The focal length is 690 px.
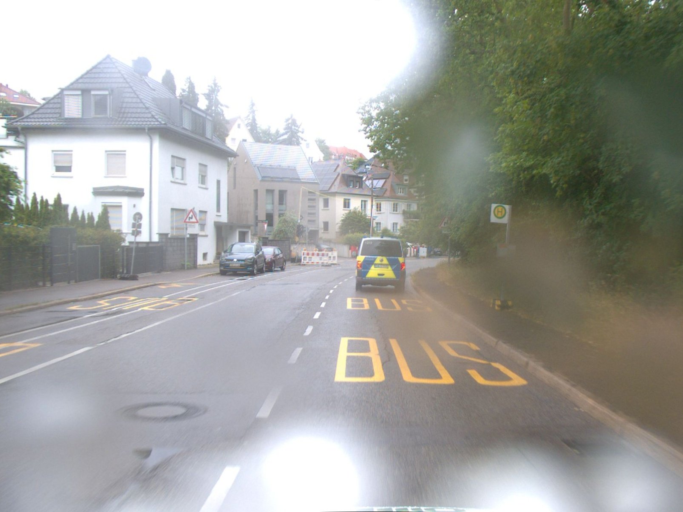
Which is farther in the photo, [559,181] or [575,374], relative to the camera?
[559,181]

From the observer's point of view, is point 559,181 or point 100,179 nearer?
point 559,181

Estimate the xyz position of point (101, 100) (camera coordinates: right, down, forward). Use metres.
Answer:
(-13.28, -8.22, 38.81)

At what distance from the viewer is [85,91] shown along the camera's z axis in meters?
39.0

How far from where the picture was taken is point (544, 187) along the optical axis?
17.9 meters

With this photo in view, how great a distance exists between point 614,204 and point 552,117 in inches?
90.8

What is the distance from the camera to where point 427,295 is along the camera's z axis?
2291 centimetres

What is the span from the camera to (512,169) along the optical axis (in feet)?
52.1

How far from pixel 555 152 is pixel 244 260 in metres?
22.1

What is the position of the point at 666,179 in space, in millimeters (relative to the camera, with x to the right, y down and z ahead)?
(5561, -1242, 11535)

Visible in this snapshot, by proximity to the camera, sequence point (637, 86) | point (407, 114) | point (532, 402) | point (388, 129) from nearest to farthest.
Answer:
point (532, 402) < point (637, 86) < point (407, 114) < point (388, 129)

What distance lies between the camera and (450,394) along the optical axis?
7.51 m

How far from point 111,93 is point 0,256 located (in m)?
20.8

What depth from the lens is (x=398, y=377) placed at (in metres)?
8.62

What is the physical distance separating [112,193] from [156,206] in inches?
94.2

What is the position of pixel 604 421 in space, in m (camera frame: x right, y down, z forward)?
(2.42, 1.46, 6.26)

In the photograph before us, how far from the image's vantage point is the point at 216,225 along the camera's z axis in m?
48.2

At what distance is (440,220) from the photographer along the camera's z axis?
3525 centimetres

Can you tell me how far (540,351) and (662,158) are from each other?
13.7 ft

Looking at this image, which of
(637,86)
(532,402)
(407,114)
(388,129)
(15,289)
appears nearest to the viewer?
(532,402)

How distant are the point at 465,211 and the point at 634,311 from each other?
16.7 metres

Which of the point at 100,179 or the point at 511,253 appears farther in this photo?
the point at 100,179

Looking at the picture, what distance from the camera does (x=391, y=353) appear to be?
10379mm
